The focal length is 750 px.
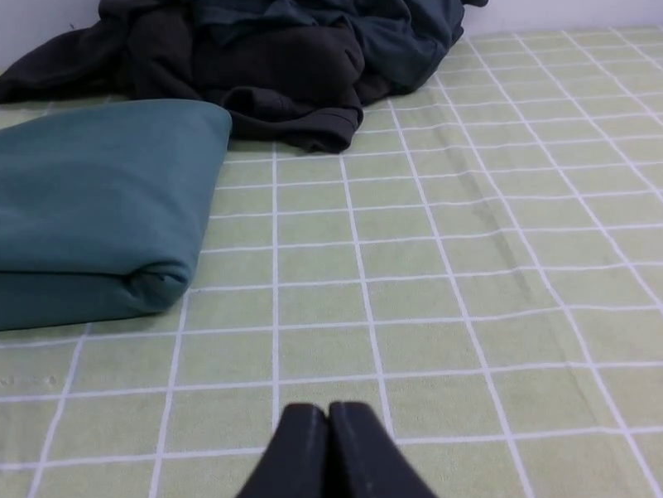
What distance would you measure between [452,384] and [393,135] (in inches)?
10.66

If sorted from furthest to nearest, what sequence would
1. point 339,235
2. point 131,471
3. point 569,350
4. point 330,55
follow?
point 330,55 → point 339,235 → point 569,350 → point 131,471

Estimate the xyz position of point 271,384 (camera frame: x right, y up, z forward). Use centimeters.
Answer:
(-2.7, -6.2, 34.2)

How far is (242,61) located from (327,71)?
7.2cm

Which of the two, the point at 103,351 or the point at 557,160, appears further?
the point at 557,160

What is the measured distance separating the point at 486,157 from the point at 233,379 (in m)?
0.273

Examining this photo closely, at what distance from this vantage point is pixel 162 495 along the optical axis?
11.40 inches

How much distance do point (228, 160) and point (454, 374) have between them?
0.263 metres

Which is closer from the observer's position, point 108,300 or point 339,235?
point 108,300

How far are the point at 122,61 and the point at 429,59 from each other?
255 mm

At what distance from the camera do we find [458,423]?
0.320m

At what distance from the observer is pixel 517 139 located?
557mm

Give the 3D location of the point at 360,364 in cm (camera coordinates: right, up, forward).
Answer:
(1.4, -5.4, 35.2)

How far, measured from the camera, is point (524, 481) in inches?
11.62

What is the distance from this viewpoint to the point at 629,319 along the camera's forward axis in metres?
0.379

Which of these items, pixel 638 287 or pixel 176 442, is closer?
pixel 176 442

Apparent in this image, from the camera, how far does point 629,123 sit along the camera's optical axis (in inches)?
22.63

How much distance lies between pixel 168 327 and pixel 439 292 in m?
0.142

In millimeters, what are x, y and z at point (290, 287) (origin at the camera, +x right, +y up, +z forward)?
(-23, -21, 406)

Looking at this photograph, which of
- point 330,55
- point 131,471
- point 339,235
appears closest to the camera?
point 131,471

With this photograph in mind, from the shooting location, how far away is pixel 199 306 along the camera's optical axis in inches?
15.48

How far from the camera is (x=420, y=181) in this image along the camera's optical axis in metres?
0.505

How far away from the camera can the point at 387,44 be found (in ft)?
2.000
